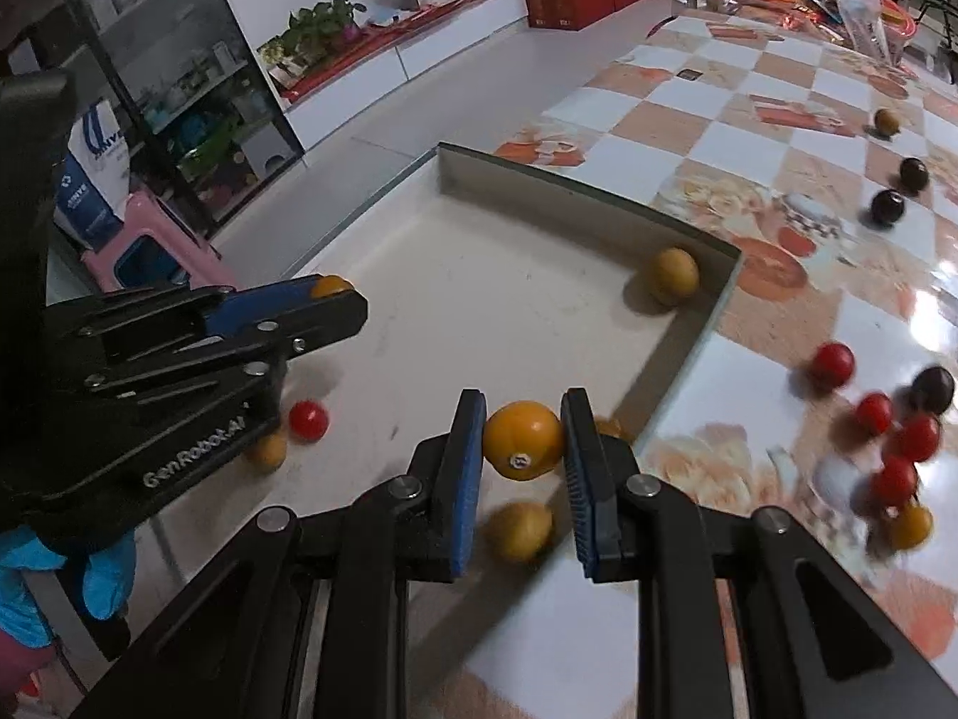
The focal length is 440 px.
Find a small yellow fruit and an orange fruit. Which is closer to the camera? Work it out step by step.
Small yellow fruit: at (517, 529), depth ≈ 13.3 cm
Orange fruit: at (525, 442), depth ≈ 10.3 cm
Comparison: 10.3 < 13.3
Closer to the camera: orange fruit
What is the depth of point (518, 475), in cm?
10.7
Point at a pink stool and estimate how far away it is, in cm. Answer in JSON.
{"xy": [153, 240], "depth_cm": 90.0}
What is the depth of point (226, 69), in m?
1.117
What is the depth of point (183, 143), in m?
1.122
